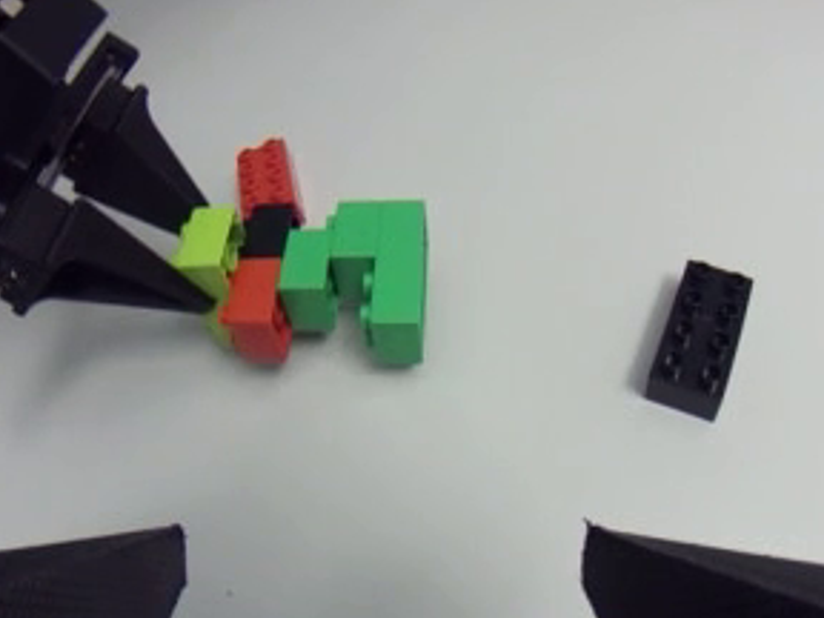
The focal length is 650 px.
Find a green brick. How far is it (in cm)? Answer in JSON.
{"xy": [307, 290], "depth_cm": 26.3}
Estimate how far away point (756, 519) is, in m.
0.214
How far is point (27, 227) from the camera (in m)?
0.193
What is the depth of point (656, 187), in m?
0.306
